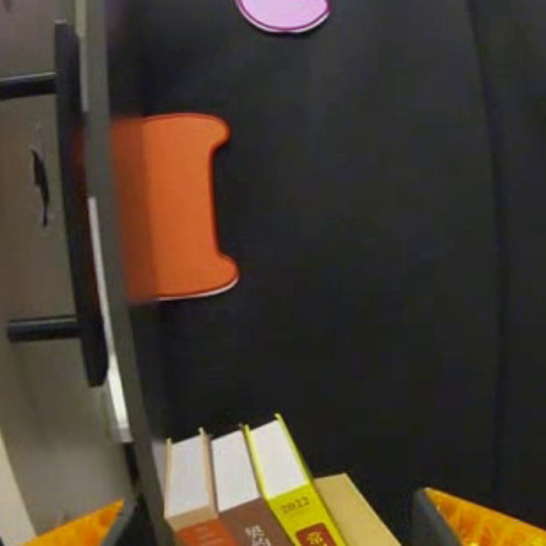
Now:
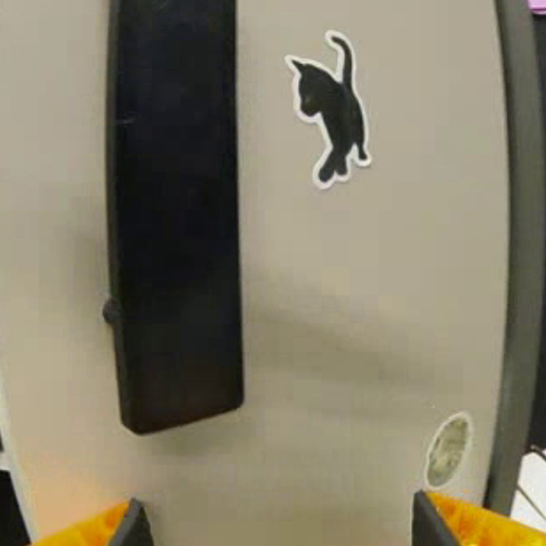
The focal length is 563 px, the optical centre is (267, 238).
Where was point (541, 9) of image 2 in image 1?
[294, 28]
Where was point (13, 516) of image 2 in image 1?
out of view
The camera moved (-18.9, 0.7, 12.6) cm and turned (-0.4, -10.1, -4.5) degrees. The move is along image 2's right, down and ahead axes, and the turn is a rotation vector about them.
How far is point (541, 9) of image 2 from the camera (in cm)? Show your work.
Match in image 1: (294, 28)
Lens distortion: too large to triangulate
Depth ~ 71.3 cm
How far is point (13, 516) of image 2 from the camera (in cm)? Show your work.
Match in image 1: out of view, so can't triangulate
Depth ~ 49.1 cm
